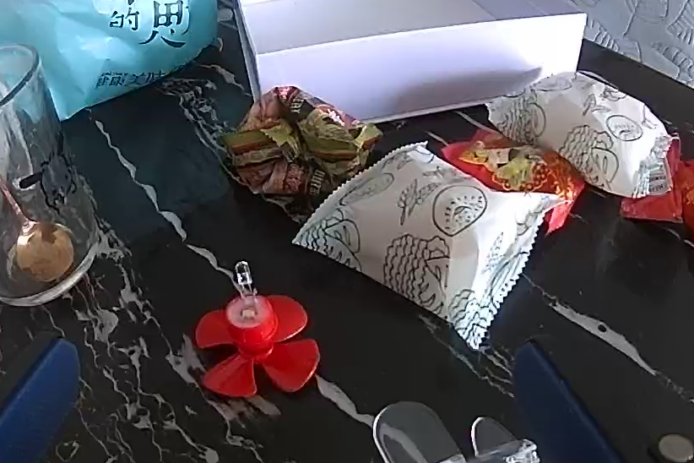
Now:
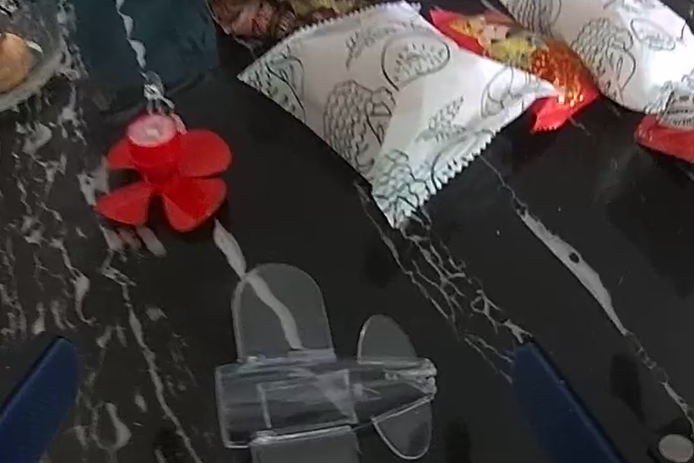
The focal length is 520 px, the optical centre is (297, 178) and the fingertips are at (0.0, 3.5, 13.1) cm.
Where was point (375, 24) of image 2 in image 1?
[414, 180]
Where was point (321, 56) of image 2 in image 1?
[374, 216]
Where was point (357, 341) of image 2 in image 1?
[472, 443]
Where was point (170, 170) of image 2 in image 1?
[269, 342]
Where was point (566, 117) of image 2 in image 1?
[567, 213]
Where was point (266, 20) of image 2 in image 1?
[297, 180]
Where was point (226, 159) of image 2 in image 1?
[304, 318]
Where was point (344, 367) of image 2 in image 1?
out of view
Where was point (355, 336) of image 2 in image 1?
[469, 440]
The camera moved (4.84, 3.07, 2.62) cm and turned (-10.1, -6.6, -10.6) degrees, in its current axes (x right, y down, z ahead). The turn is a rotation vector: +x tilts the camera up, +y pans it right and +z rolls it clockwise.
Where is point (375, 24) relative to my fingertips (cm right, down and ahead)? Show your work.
In image 1: (414, 180)
Lens distortion: small
With the camera's turn undone = (414, 180) rotated by (10.1, 6.6, 10.6) degrees = (487, 115)
Parallax in x = 487 - 375 = 112 px
Pixels from centre = 487 - 297 = 190 px
Depth = (focal length × move right - pixels from centre × move ahead) / parallax = (520 × 4.84 - 190 × 2.62) / 112 = (2516.8 - 497.8) / 112 = 2019 / 112 = 18.0 cm
Right of the camera ≈ 2.8 cm
Down from the camera ≈ -5.5 cm
Offset = (right, down, depth) - fingertips = (2.8, -5.5, 18.0) - (0.0, 3.5, 13.1) = (2.8, -9.0, 4.9) cm
If I closed now, would that point be between the fingertips? no
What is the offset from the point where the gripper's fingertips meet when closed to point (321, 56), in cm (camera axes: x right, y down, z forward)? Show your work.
In image 1: (374, 216)
Lens distortion: small
With the camera's turn undone = (374, 216) rotated by (10.1, 6.6, 10.6) degrees = (436, 144)
Parallax in x = 436 - 321 = 115 px
Pixels from centre = 436 - 297 = 139 px
Depth = (focal length × move right - pixels from centre × move ahead) / parallax = (520 × 4.84 - 139 × 2.62) / 115 = (2516.8 - 364.18) / 115 = 2152.62 / 115 = 18.7 cm
Right of the camera = (x - centre x) × depth / focal length = (321 - 297) × 18.7 / 520 = 0.9 cm
Down from the camera = (y - centre y) × depth / focal length = (56 - 178) × 18.7 / 520 = -4.4 cm
Offset = (right, down, depth) - fingertips = (0.9, -4.4, 18.7) - (0.0, 3.5, 13.1) = (0.9, -7.9, 5.6) cm
If I closed now, would that point be between the fingertips? no
